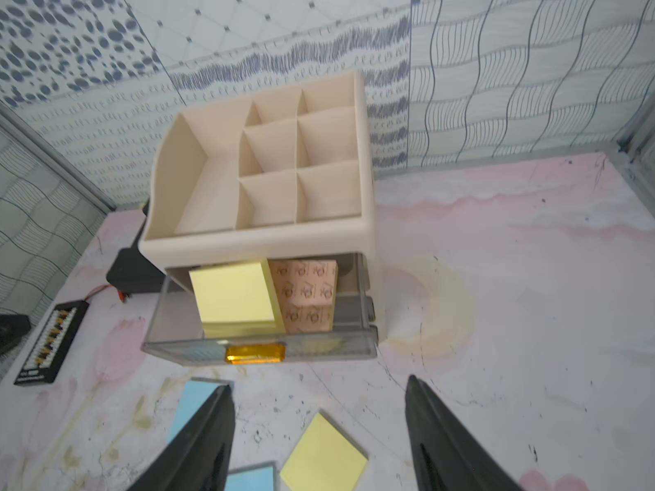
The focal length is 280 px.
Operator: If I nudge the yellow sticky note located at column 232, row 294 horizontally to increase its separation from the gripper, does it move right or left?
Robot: left
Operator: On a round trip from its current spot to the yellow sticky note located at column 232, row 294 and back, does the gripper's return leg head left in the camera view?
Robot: no
